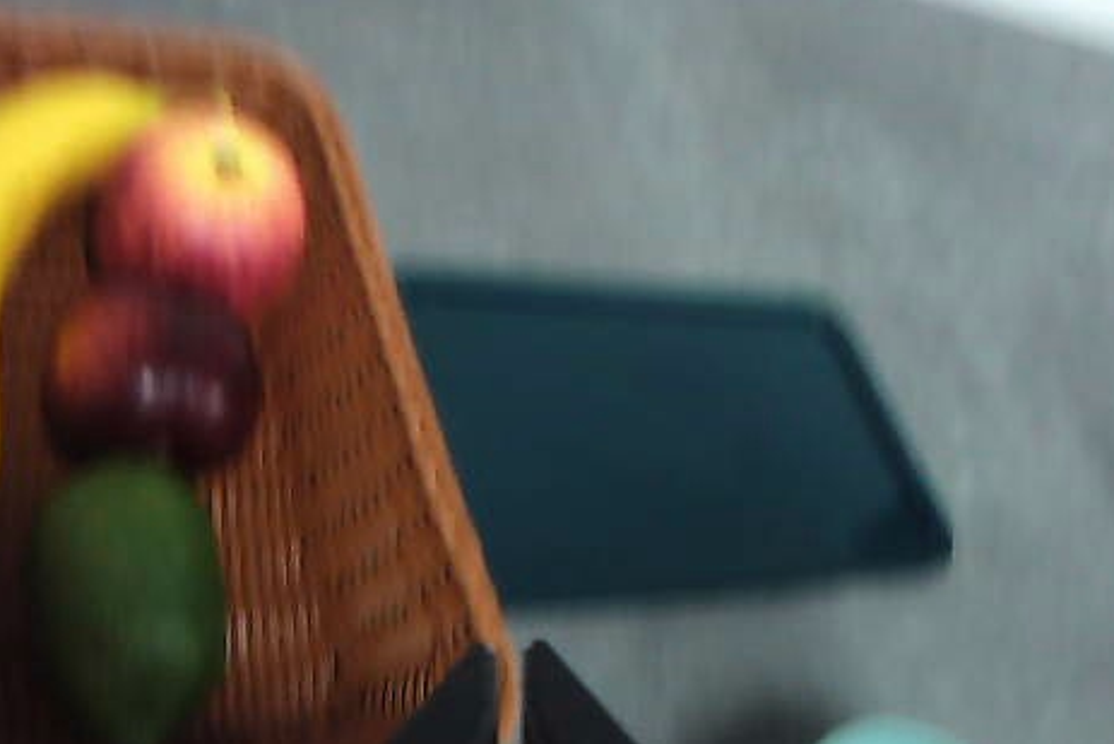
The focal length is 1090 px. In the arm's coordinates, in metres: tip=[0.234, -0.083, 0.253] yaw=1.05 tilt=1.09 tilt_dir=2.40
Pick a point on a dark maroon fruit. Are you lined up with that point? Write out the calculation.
Dark maroon fruit: pixel (152, 376)
Where the gripper would land, going straight down: below the picture
Gap right in the picture ≈ -0.049 m
Gap up in the picture ≈ 0.160 m
Picture right, in the arm's axes = (cos(yaw), sin(yaw)) = (cos(1.05), sin(1.05)) = (0.498, 0.867)
Picture up, in the arm's axes = (-sin(yaw), cos(yaw)) = (-0.867, 0.498)
Move = gap right * picture right + gap up * picture up = -0.049 * (0.498, 0.867) + 0.160 * (-0.867, 0.498) = (-0.163, 0.037) m
Goal = tip + move = (0.234, -0.083) + (-0.163, 0.037) = (0.071, -0.046) m
Distance to move = sqrt((-0.163)^2 + 0.037^2) = 0.167 m
Lined up (within 0.02 m)? 0.167 >= 0.02, so no
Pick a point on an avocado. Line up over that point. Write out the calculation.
Avocado: pixel (128, 600)
Where the gripper would land, going straight down: below the picture
Gap right in the picture ≈ -0.040 m
Gap up in the picture ≈ 0.090 m
Picture right, in the arm's axes = (cos(yaw), sin(yaw)) = (cos(1.05), sin(1.05)) = (0.498, 0.867)
Picture up, in the arm's axes = (-sin(yaw), cos(yaw)) = (-0.867, 0.498)
Move = gap right * picture right + gap up * picture up = -0.040 * (0.498, 0.867) + 0.090 * (-0.867, 0.498) = (-0.098, 0.010) m
Goal = tip + move = (0.234, -0.083) + (-0.098, 0.010) = (0.136, -0.073) m
Distance to move = sqrt((-0.098)^2 + 0.010^2) = 0.099 m
Already lined up (within 0.02 m)? 0.099 >= 0.02, so no
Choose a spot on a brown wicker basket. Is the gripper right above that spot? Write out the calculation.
Brown wicker basket: pixel (369, 415)
Where the gripper would land, going straight down: below the picture
Gap right in the picture ≈ 0.021 m
Gap up in the picture ≈ 0.178 m
Picture right, in the arm's axes = (cos(yaw), sin(yaw)) = (cos(1.05), sin(1.05)) = (0.498, 0.867)
Picture up, in the arm's axes = (-sin(yaw), cos(yaw)) = (-0.867, 0.498)
Move = gap right * picture right + gap up * picture up = 0.021 * (0.498, 0.867) + 0.178 * (-0.867, 0.498) = (-0.144, 0.107) m
Goal = tip + move = (0.234, -0.083) + (-0.144, 0.107) = (0.090, 0.024) m
Distance to move = sqrt((-0.144)^2 + 0.107^2) = 0.179 m
Lined up (within 0.02 m)? 0.179 >= 0.02, so no
